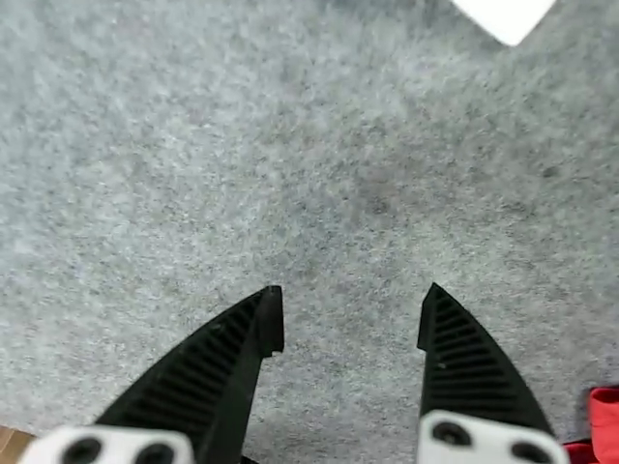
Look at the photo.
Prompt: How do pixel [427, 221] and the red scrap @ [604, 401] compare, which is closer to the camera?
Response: pixel [427, 221]

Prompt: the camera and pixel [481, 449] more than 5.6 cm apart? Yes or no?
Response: yes

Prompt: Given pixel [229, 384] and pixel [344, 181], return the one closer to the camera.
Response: pixel [229, 384]

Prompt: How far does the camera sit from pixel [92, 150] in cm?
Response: 14.4

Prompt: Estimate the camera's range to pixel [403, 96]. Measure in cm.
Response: 13.0

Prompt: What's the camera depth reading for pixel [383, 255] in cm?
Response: 16.8

